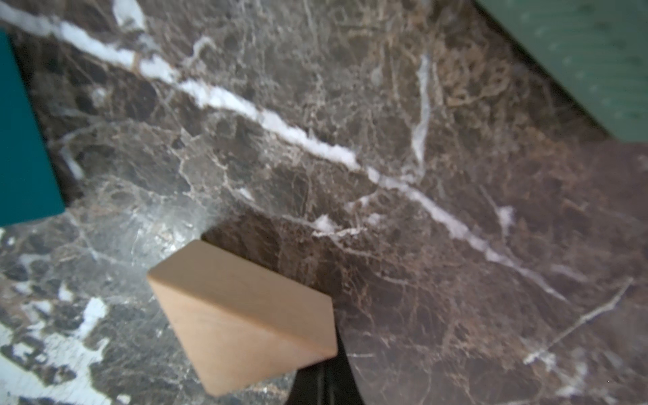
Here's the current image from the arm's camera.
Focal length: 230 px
<question>What distance is the surface at (239, 192) from the camera at?</question>
<answer>approx. 3.4 inches</answer>
<question>Less than 4.9 inches from the camera: is that where the surface at (203, 320) is? (Y/N)</question>
<answer>Y</answer>
<question>I want to know how far the surface at (335, 97) is from the camera.</question>
<answer>approx. 3.2 inches</answer>
